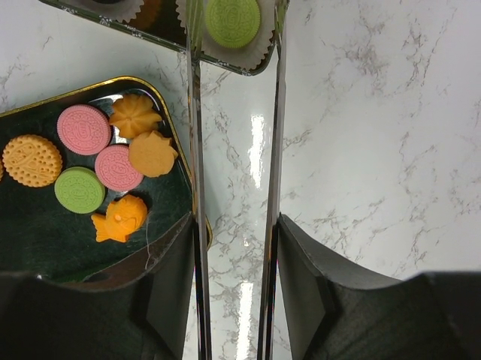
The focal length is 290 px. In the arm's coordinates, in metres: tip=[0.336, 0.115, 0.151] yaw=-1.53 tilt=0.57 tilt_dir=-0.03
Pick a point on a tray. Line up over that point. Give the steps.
Tray: at (47, 240)
Going straight down, the gripper lands at: (229, 159)
Error right in the image ≈ -0.188 m
Error up in the image ≈ -0.081 m
Image right, in the arm's axes = (cos(yaw), sin(yaw)) = (cos(-1.53), sin(-1.53)) = (0.041, -0.999)
Image up, in the arm's axes = (-sin(yaw), cos(yaw)) = (0.999, 0.041)
Move = error right × image right + error up × image up = -0.188 × (0.041, -0.999) + (-0.081) × (0.999, 0.041) = (-0.089, 0.184) m
New position = tip + move = (0.336, 0.115) + (-0.089, 0.184) = (0.247, 0.299) m
Length of the move = √((-0.089)² + 0.184²) = 0.204 m
Already lined up (within 0.02 m)? 0.204 ≥ 0.02, so no
